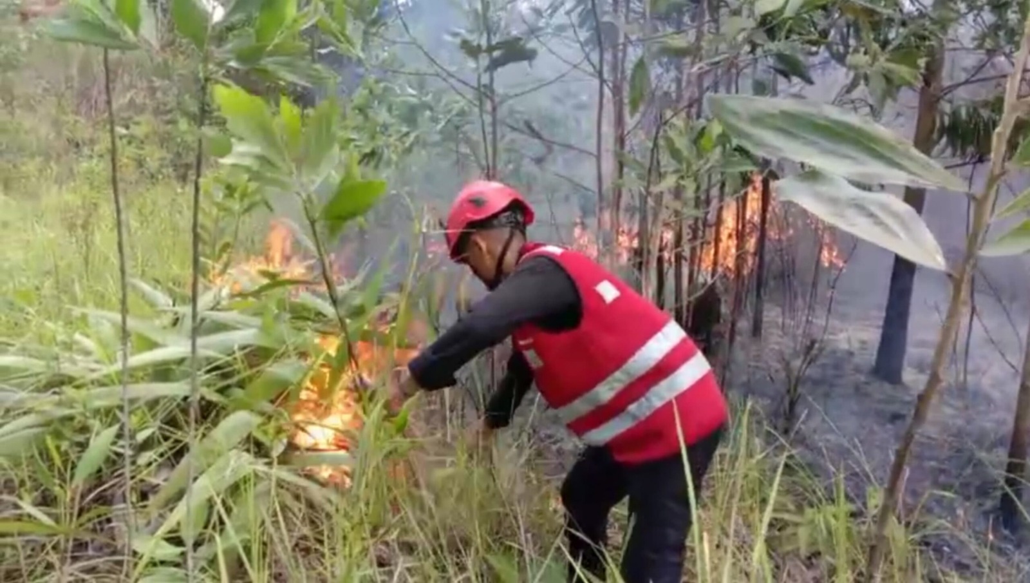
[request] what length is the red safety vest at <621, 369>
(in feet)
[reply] 2.2
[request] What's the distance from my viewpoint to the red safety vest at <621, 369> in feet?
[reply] 13.1
